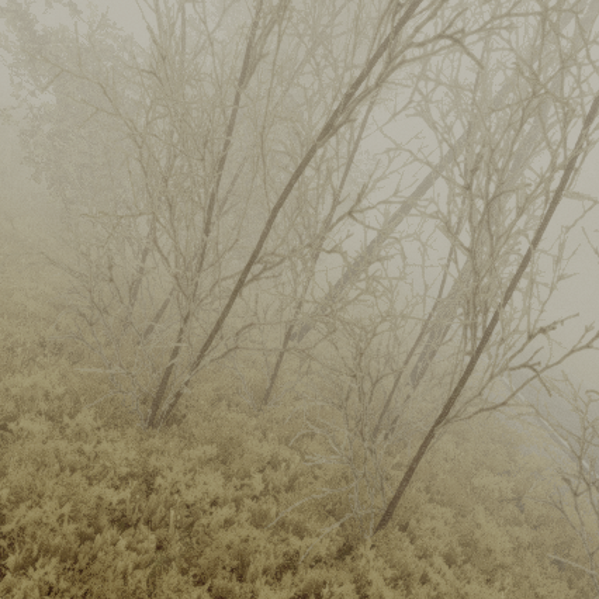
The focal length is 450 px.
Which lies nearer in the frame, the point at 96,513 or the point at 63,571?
the point at 63,571

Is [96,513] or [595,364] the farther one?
[595,364]

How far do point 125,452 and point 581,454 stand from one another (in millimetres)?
5742

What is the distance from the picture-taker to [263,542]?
500 centimetres

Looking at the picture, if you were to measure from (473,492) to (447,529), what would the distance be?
212 centimetres

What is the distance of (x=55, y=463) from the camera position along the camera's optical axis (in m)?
5.54

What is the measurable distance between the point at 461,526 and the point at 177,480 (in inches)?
179

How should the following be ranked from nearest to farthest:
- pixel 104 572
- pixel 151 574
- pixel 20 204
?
pixel 104 572
pixel 151 574
pixel 20 204

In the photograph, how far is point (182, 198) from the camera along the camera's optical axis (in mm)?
8829

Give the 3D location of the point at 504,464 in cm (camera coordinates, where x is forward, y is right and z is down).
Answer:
(875, 430, 347)

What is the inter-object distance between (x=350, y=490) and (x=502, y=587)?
2.61 meters

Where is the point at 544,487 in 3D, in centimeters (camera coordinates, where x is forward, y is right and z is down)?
(889, 531, 406)

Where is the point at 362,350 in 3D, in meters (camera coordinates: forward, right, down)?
(5.50, 0.80, 0.66)

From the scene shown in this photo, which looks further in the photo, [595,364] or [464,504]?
[595,364]

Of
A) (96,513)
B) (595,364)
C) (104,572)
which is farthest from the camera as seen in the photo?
(595,364)

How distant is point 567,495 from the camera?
30.9ft

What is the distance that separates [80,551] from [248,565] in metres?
1.79

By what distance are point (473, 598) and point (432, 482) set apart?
8.63 feet

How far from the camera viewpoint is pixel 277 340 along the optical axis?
37.4ft

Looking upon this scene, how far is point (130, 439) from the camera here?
583cm

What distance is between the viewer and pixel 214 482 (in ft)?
18.7

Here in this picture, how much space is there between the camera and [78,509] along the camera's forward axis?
16.0 ft
